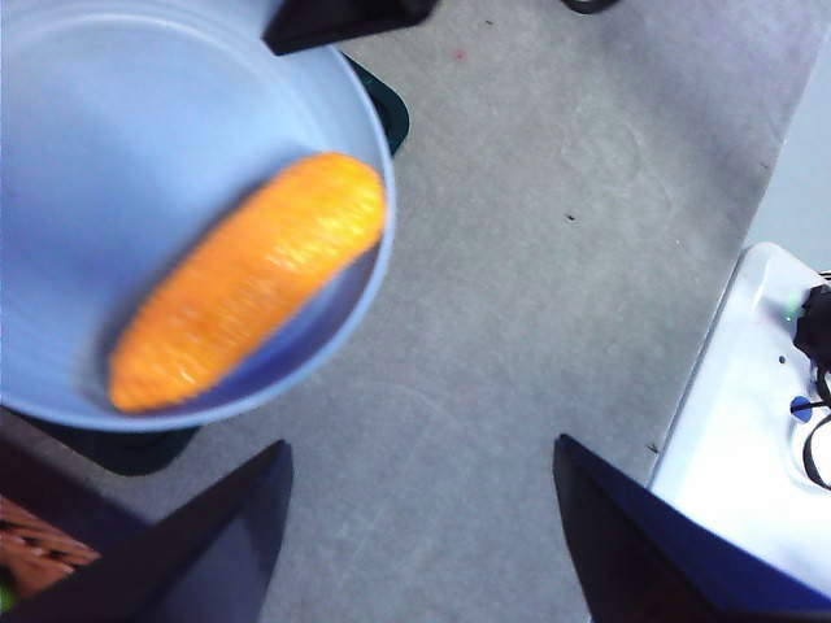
Q1. Find the true width of the corn. Reply in plain English.
A1. About 1.9 inches, judging by the image.

Q2. From where the camera stands, is the white box or the plate closer? Reply in plain English.
A2. The plate.

Q3. Let me know the length of the corn. Reply in plain English.
A3. That's around 5.6 inches.

Q4. Depth to the corn, please. Reply in plain English.
A4. The camera is 9.3 inches from the corn.

